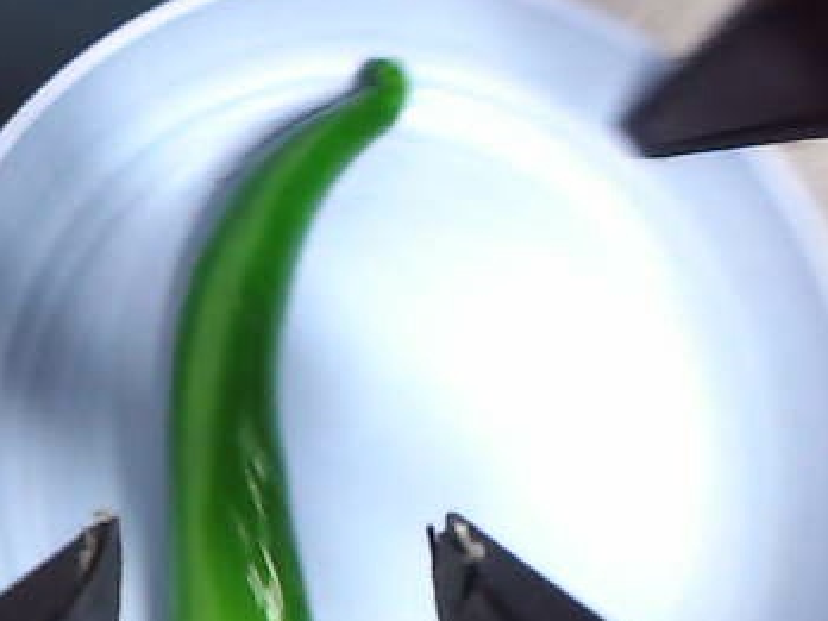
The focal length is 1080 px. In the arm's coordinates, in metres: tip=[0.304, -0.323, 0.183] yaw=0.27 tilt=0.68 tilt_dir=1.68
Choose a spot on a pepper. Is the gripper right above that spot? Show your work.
Pepper: at (253, 524)
Where the gripper would land: (230, 601)
Gap right in the image ≈ 0.004 m
Gap up in the image ≈ 0.014 m
Image right, in the arm's axes = (cos(yaw), sin(yaw)) = (cos(0.27), sin(0.27)) = (0.964, 0.267)
Image up, in the arm's axes = (-sin(yaw), cos(yaw)) = (-0.267, 0.964)
Move = gap right · image right + gap up · image up = 0.004 · (0.964, 0.267) + 0.014 · (-0.267, 0.964) = (0.000, 0.015) m
New position = tip + move = (0.304, -0.323) + (0.000, 0.015) = (0.304, -0.308) m
Distance to move = √(0.000² + 0.015²) = 0.015 m
Lined up (within 0.02 m)? 0.015 < 0.02, so yes
